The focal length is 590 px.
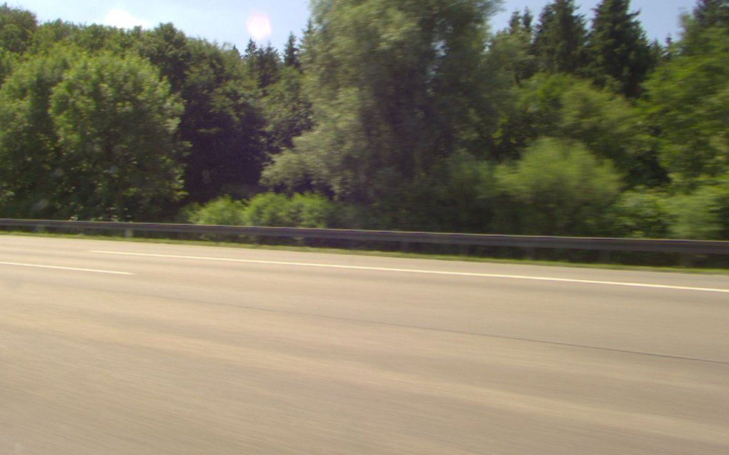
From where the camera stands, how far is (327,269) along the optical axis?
1346 cm

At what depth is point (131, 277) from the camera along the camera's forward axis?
11350 millimetres

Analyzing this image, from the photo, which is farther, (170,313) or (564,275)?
(564,275)

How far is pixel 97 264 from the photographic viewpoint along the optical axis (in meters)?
14.0

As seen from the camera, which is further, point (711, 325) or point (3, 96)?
point (3, 96)

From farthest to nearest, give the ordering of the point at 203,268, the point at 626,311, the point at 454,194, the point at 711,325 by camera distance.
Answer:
1. the point at 454,194
2. the point at 203,268
3. the point at 626,311
4. the point at 711,325

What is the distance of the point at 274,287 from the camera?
406 inches

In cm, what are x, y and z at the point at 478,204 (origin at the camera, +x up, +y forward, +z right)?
(90, 2464, 457)

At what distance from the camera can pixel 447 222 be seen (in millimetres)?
24571

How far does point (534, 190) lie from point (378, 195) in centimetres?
806

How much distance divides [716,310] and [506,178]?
14.4 meters

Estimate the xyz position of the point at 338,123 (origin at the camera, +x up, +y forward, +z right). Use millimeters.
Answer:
(4694, 27458, -1254)

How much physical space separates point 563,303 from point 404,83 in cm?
1983

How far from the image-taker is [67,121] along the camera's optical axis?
3006 centimetres

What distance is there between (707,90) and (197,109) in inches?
1484

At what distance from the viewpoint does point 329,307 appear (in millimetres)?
8277

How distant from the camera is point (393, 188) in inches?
1101

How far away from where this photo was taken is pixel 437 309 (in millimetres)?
8365

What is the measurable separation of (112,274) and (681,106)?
71.6ft

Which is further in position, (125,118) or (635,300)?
(125,118)

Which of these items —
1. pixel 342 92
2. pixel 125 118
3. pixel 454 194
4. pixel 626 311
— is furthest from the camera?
pixel 125 118

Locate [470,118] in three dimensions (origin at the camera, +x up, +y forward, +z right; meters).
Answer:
(5.76, 32.67, 5.72)

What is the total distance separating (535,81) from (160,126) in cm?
2917
